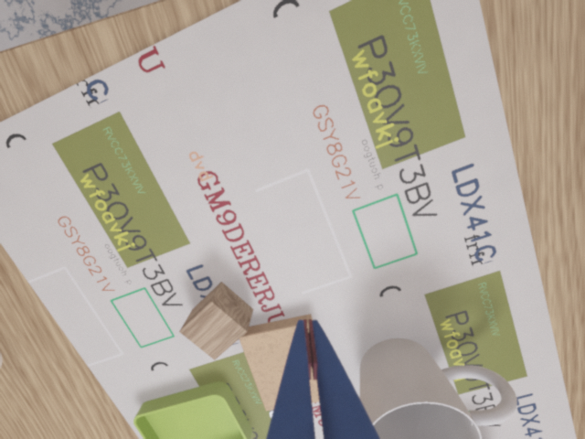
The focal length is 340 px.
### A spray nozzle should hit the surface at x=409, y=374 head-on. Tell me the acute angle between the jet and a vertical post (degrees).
85

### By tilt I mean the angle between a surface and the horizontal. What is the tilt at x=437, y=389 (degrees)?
86

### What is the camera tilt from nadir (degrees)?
18

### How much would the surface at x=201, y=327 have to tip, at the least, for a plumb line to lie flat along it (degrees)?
90

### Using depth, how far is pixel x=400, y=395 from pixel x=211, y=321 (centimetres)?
14.7

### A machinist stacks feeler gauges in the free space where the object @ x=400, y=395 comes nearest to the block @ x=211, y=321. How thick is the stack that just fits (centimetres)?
10.3

